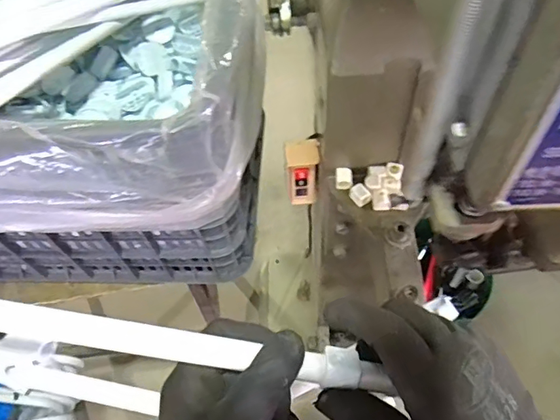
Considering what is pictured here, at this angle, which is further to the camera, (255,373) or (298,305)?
(298,305)

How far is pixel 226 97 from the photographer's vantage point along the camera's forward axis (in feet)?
1.769

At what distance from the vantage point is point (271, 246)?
5.723 ft

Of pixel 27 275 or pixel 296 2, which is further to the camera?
pixel 27 275

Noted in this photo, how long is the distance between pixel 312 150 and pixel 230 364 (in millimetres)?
486

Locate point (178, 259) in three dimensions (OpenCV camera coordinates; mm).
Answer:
(-162, 79, 791)

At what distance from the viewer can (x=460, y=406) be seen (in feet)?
0.742

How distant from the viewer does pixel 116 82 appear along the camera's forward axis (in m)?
0.722

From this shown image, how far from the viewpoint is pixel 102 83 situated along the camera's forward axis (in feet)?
2.368

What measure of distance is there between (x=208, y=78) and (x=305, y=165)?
246 mm

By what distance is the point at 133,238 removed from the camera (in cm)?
74.1

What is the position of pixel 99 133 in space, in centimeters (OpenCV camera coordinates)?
(-17.8, -7.5, 49.2)

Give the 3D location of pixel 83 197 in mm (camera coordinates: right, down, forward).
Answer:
(-230, -15, 584)

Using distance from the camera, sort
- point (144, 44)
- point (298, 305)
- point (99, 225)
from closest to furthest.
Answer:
point (99, 225) → point (144, 44) → point (298, 305)

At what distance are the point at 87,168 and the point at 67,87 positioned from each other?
25.4 cm

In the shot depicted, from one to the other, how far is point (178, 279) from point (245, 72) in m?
0.372

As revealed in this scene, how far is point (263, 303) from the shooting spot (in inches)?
58.48

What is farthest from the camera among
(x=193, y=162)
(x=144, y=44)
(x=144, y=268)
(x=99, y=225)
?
(x=144, y=268)

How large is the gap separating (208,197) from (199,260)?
0.219m

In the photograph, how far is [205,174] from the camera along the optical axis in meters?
0.561

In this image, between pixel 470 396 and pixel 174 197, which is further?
pixel 174 197

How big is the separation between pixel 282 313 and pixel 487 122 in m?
1.267

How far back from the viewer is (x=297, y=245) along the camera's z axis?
1.638 m
